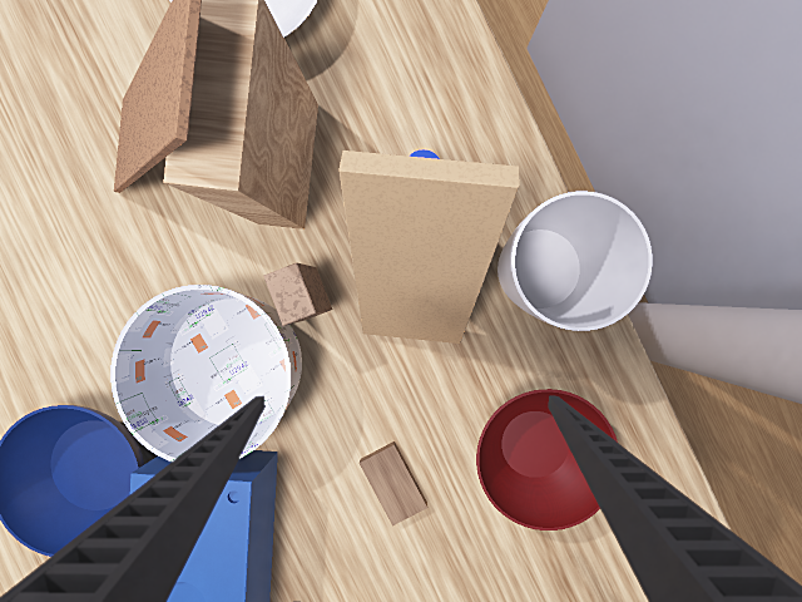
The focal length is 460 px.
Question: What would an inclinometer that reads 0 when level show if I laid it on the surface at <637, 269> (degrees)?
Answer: 88

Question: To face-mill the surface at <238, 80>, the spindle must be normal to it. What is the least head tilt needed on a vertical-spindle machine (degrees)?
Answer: 0

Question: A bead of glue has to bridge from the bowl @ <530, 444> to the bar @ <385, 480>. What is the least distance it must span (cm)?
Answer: 6

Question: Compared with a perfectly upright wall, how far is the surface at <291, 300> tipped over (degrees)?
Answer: 90

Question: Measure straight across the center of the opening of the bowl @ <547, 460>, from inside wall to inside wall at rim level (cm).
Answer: 11

